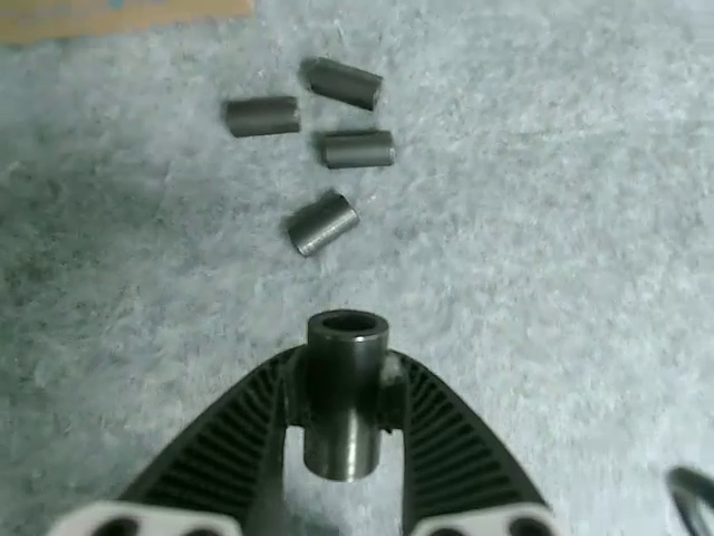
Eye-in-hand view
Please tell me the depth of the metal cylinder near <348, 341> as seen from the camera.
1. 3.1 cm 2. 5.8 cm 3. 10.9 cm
3.

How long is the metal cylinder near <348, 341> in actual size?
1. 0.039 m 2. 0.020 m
1.

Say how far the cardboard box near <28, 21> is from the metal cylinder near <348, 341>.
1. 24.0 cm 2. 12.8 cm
1.

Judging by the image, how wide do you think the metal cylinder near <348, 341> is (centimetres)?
1.7 cm

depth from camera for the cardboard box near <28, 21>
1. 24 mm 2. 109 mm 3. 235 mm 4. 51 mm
3.

